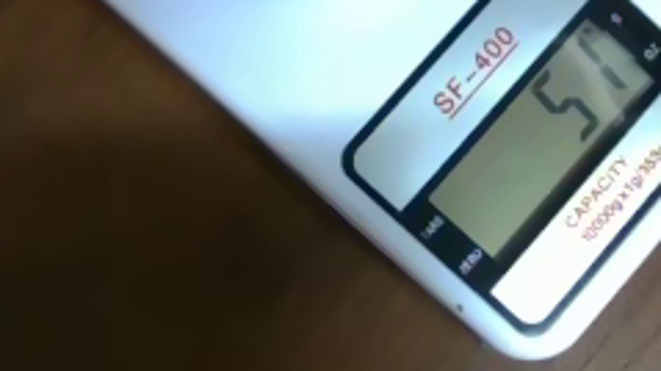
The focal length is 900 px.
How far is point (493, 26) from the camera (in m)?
0.182
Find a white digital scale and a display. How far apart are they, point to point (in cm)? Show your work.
White digital scale: at (504, 1), depth ≈ 18.3 cm
Display: at (560, 117), depth ≈ 18.1 cm
Gap in the image plane ≈ 2.6 cm
Depth gap = 18.3 - 18.1 = 0.2 cm
Straight-line distance = √(gap in the image plane² + depth gap²) = √(2.6² + 0.2²) = 2.6 cm
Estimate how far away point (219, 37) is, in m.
0.182
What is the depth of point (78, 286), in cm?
18.8
